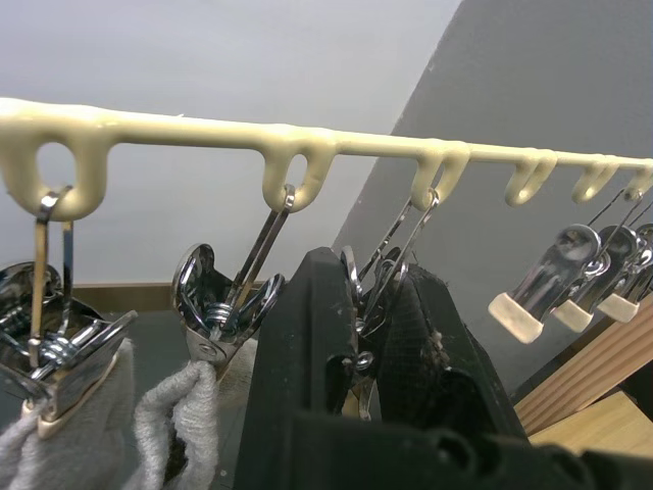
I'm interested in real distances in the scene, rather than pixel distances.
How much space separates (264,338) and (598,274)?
123 millimetres

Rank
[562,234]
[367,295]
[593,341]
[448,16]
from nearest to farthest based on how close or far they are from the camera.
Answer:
[367,295], [562,234], [593,341], [448,16]

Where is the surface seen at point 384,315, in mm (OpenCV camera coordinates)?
(12, 15, 86)

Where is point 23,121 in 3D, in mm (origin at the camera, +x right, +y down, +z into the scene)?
(-52, -21, 68)

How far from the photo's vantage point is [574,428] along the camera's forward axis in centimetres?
41.3

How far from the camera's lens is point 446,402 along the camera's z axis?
0.211 ft

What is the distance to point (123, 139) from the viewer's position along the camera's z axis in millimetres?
72

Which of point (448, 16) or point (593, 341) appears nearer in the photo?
point (593, 341)

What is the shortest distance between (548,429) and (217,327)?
465mm

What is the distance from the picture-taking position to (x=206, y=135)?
7.6 cm

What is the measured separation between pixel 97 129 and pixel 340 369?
0.058 m

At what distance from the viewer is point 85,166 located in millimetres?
74

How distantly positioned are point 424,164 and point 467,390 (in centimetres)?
5.4

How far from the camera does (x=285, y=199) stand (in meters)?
0.099

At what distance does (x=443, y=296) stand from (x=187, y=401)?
0.070 m

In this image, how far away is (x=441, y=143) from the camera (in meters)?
0.098

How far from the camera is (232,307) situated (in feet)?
0.323

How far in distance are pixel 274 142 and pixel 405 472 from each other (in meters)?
0.061

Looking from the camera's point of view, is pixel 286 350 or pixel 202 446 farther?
pixel 202 446

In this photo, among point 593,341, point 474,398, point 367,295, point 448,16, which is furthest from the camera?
point 448,16

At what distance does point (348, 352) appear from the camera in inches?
2.52

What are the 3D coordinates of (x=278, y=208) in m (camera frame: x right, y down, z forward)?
(-0.012, -0.009, 0.100)
